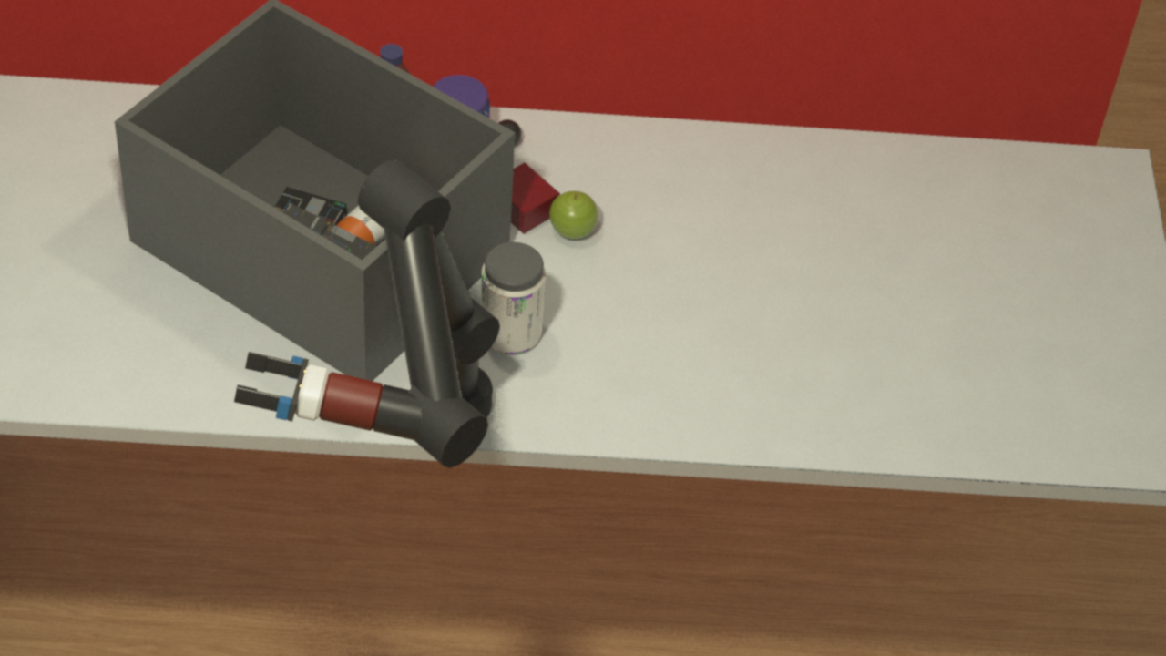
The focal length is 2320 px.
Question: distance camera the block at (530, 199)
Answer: 3.09 m

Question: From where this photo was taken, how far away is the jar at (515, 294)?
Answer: 2.88 m

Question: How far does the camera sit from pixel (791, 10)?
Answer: 3.45 m

